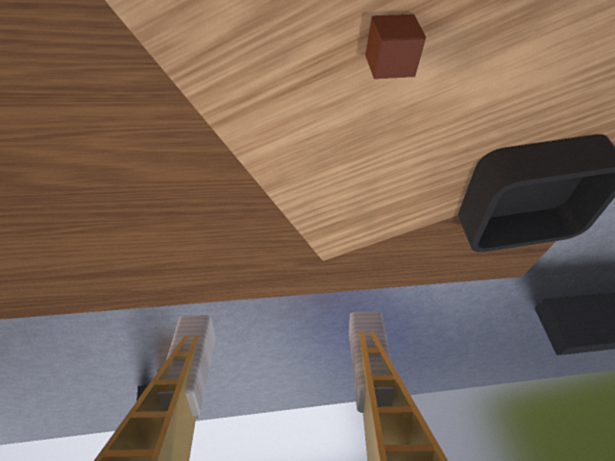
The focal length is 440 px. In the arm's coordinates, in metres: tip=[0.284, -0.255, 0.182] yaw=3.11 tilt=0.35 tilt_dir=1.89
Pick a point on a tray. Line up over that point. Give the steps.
Tray: pixel (538, 202)
Spot straight below the gripper: (245, 6)
Gap right in the image ≈ 0.278 m
Gap up in the image ≈ -0.233 m
Image right, in the arm's axes = (cos(yaw), sin(yaw)) = (cos(3.11), sin(3.11)) = (-1.000, 0.032)
Image up, in the arm's axes = (-sin(yaw), cos(yaw)) = (-0.032, -1.000)
Move = gap right × image right + gap up × image up = 0.278 × (-1.000, 0.032) + (-0.233) × (-0.032, -1.000) = (-0.271, 0.242) m
Target = tip + move = (0.284, -0.255) + (-0.271, 0.242) = (0.013, -0.013) m
Length of the move = √((-0.271)² + 0.242²) = 0.363 m
Lined up to begin with (within 0.02 m)? 0.363 ≥ 0.02, so no
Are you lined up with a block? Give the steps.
Block: pixel (394, 46)
Spot straight below the gripper: (245, 6)
Gap right in the image ≈ 0.085 m
Gap up in the image ≈ -0.017 m
Image right, in the arm's axes = (cos(yaw), sin(yaw)) = (cos(3.11), sin(3.11)) = (-1.000, 0.032)
Image up, in the arm's axes = (-sin(yaw), cos(yaw)) = (-0.032, -1.000)
Move = gap right × image right + gap up × image up = 0.085 × (-1.000, 0.032) + (-0.017) × (-0.032, -1.000) = (-0.084, 0.020) m
Target = tip + move = (0.284, -0.255) + (-0.084, 0.020) = (0.200, -0.235) m
Length of the move = √((-0.084)² + 0.020²) = 0.086 m
Lined up (within 0.02 m)? 0.086 ≥ 0.02, so no
